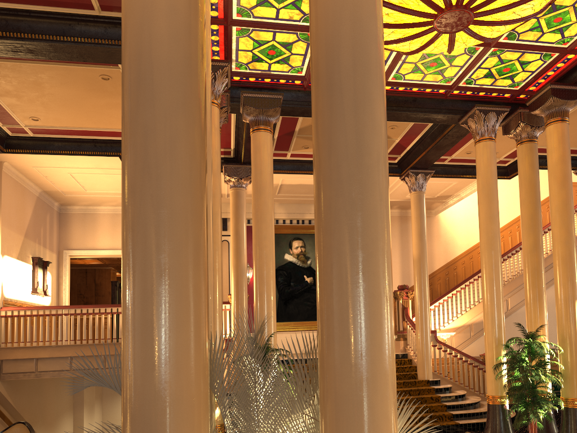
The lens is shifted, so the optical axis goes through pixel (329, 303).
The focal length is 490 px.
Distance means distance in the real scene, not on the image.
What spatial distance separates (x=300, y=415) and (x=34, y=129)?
31.1 ft

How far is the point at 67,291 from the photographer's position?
1476 cm

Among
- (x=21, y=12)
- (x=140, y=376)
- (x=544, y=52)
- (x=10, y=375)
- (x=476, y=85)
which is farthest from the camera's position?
(x=10, y=375)

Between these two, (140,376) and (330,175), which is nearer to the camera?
(140,376)

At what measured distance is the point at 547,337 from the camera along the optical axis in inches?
336

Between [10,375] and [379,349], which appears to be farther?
[10,375]

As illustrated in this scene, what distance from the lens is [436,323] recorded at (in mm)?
12971

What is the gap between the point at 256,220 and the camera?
7710 mm

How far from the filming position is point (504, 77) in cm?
809

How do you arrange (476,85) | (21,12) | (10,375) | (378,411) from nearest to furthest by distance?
(378,411) → (21,12) → (476,85) → (10,375)

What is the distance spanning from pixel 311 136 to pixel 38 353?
769 centimetres

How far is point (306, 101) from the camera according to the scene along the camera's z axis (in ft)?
26.9

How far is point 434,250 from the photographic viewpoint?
17.2 meters

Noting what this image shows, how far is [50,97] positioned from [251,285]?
8.31 metres

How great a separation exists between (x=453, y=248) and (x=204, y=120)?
16.1 metres

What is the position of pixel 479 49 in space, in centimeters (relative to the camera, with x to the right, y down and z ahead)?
(220, -376, 726)

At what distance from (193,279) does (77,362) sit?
420 inches

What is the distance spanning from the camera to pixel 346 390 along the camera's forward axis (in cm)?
206

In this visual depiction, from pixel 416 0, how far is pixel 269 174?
3315 mm

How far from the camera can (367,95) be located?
2.15 m

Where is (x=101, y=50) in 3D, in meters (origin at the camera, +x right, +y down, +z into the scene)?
(-3.00, -3.32, 6.42)

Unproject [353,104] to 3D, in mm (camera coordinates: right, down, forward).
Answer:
(103, -869, 2132)

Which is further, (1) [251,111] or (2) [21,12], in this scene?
(1) [251,111]
